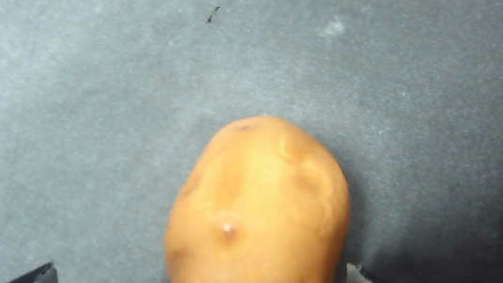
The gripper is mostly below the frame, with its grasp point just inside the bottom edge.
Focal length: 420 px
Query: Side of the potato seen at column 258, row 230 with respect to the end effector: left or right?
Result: Easy: right.
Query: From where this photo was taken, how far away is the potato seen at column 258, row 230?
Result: Close to 13 centimeters.
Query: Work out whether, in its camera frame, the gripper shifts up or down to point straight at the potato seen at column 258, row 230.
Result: Up in the wrist-cam view.
